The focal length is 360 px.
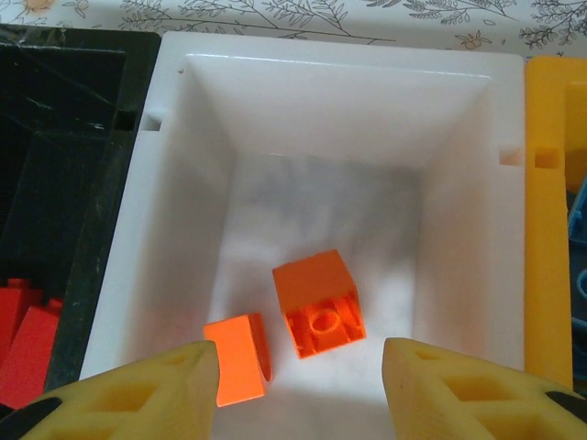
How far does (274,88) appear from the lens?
13.4cm

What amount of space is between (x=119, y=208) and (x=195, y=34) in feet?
0.215

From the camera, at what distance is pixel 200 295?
0.167 m

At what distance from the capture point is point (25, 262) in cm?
18.7

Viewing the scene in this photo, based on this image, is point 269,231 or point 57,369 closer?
point 57,369

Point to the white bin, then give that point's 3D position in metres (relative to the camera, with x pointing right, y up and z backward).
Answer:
[339, 69], at (0.015, 0.050, -0.119)

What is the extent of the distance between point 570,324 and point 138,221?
0.410 feet

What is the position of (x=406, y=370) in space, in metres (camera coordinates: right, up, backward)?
(0.023, -0.032, -0.075)

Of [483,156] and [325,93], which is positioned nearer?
[483,156]

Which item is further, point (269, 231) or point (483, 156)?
point (269, 231)

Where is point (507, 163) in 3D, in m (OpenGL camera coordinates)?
(0.064, 0.017, -0.107)

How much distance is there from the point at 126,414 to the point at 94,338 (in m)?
0.053

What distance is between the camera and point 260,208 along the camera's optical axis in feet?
0.616

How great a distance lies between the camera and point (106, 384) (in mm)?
69

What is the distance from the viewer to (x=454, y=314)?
0.122 m

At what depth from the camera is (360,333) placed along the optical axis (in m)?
0.156

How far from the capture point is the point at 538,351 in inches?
3.64

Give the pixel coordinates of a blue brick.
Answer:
(580,238)
